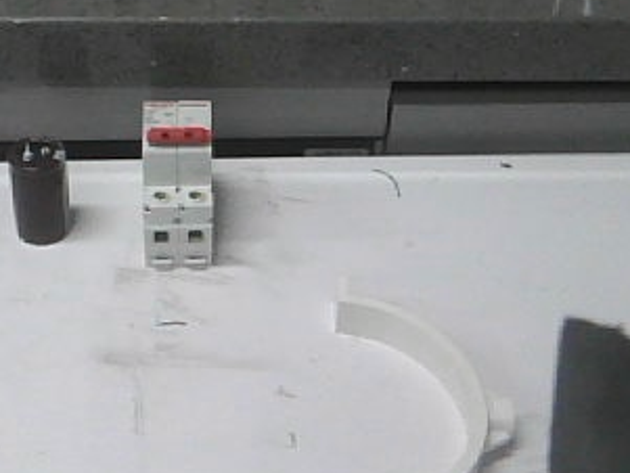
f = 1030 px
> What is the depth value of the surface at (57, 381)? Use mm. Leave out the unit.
471
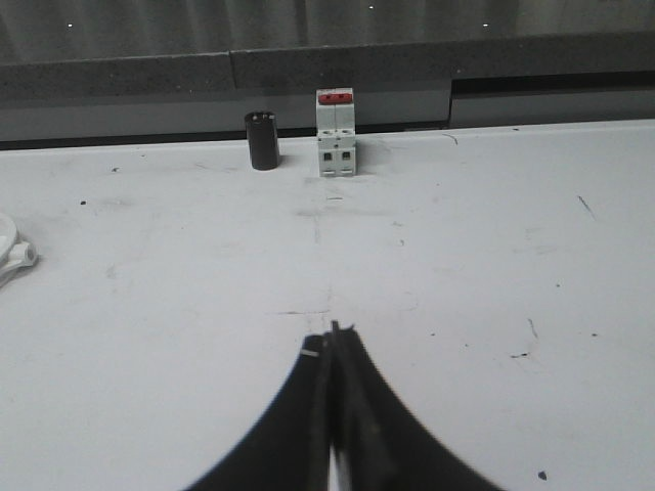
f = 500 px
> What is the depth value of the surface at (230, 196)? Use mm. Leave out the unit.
468
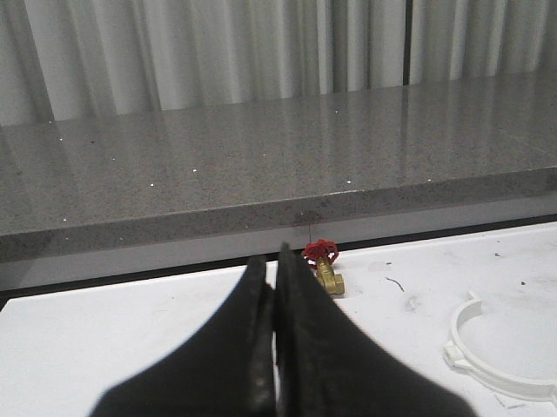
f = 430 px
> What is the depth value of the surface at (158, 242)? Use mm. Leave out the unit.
588
